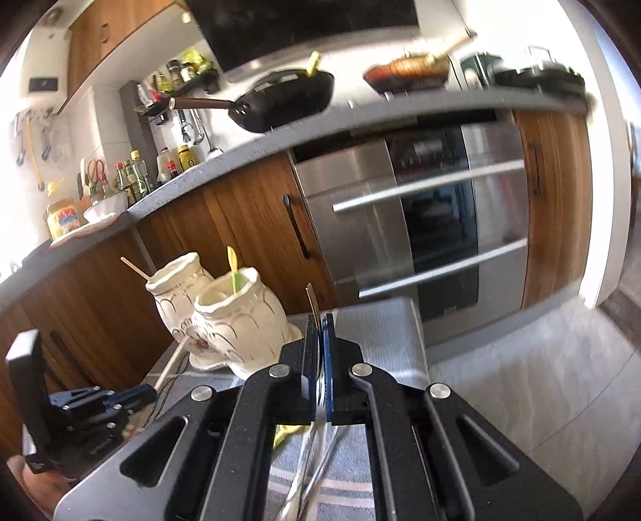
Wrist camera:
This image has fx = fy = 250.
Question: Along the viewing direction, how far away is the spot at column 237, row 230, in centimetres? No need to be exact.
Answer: About 55 centimetres.

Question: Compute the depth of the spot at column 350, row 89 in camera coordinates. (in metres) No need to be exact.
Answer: About 0.87 metres.

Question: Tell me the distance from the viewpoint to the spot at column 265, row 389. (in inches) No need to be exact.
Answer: About 3 inches.

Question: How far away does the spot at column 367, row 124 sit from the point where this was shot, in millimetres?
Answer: About 423 millimetres.

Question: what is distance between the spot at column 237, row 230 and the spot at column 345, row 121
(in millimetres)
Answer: About 337 millimetres.

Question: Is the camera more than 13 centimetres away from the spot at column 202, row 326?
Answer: Yep.

